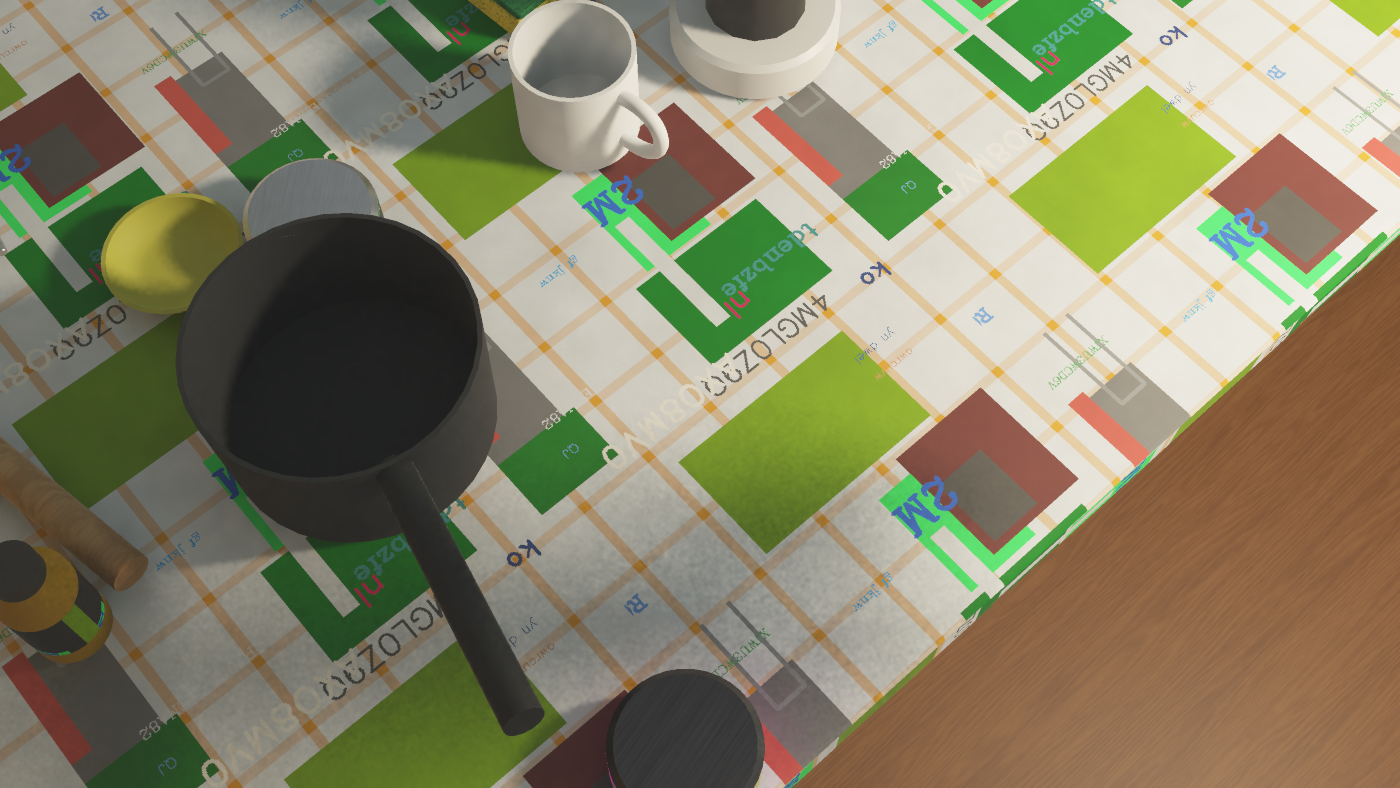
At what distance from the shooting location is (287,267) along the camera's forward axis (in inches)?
37.47

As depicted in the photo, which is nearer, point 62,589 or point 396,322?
point 62,589

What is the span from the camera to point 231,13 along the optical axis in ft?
3.64

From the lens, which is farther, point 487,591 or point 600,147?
point 600,147

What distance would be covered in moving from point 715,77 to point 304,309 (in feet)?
1.01

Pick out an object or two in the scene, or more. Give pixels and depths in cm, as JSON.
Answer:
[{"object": "mug", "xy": [576, 67], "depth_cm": 107.7}, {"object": "bottle", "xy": [51, 603], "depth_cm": 84.4}]

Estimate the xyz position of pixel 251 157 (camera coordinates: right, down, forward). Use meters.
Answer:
(-0.297, -0.156, 1.057)

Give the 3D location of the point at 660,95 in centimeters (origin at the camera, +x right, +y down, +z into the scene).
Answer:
(-2.7, -20.2, 108.0)

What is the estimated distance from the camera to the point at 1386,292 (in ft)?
6.15

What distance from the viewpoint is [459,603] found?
0.80 metres

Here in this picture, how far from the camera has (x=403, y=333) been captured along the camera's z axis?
3.260 feet

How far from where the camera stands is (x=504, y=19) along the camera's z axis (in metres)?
1.09

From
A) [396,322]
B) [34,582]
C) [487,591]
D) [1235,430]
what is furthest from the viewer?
[1235,430]

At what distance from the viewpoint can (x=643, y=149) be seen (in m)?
1.03

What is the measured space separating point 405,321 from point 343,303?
0.04 meters

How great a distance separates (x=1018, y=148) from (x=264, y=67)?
51.3cm

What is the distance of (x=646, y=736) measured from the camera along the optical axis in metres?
0.85

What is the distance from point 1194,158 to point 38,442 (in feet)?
2.48
